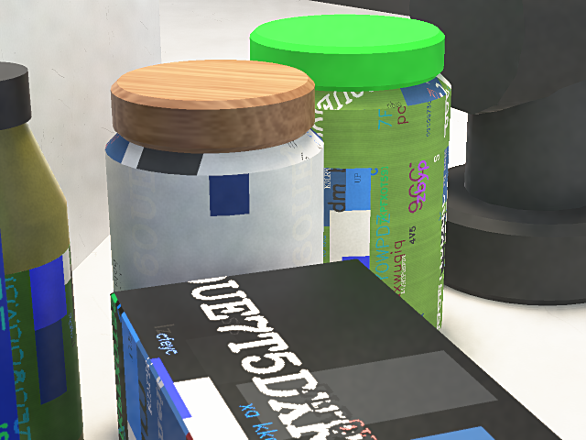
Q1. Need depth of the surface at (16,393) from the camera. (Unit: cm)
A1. 32.2 cm

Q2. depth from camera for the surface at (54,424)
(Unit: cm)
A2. 33.3 cm

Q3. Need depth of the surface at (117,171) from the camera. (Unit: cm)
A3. 33.6 cm

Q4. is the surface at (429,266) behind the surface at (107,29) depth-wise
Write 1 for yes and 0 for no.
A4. 0

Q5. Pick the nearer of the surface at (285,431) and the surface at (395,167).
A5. the surface at (285,431)

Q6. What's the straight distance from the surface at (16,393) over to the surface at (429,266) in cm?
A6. 16.1 cm

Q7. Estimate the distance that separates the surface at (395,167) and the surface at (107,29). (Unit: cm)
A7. 20.0 cm

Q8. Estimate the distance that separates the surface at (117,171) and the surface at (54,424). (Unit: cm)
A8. 7.4 cm

